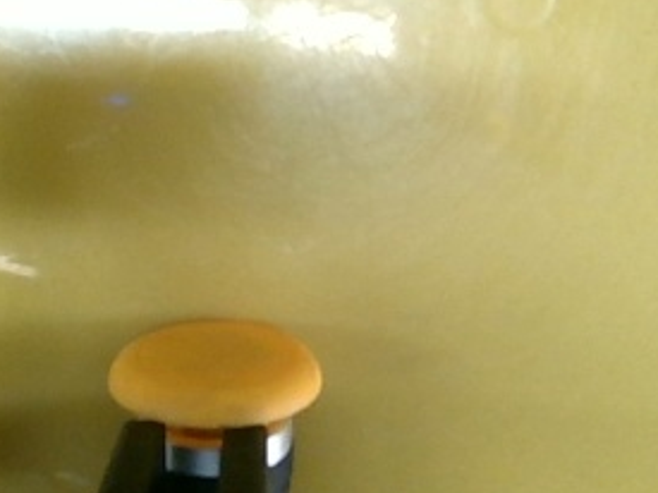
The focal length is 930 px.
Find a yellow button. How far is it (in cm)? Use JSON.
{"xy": [211, 379], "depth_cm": 16.3}
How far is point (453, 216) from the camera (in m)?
0.194
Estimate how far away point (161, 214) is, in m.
0.186
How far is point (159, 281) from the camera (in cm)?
18.7
